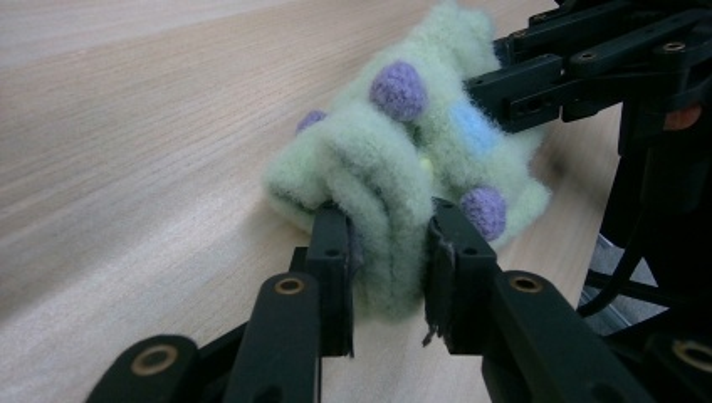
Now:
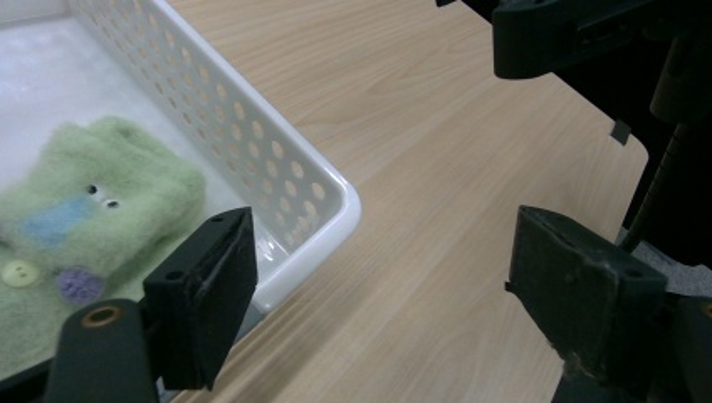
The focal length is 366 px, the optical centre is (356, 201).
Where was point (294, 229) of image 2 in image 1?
out of view
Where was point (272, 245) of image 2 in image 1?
out of view
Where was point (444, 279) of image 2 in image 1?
hidden
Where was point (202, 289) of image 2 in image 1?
on the gripper
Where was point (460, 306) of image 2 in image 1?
hidden
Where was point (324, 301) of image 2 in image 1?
[40, 219]
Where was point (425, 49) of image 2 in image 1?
out of view
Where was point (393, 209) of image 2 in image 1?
[272, 72]
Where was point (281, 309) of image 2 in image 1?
out of view
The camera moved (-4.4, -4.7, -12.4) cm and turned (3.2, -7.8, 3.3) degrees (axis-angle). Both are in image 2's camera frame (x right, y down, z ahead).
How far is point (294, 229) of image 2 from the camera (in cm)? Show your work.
Same point in image 1: out of view, so can't triangulate
Estimated depth ≈ 20.7 cm
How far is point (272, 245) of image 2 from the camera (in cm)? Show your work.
Same point in image 1: out of view, so can't triangulate
Estimated depth ≈ 22.5 cm
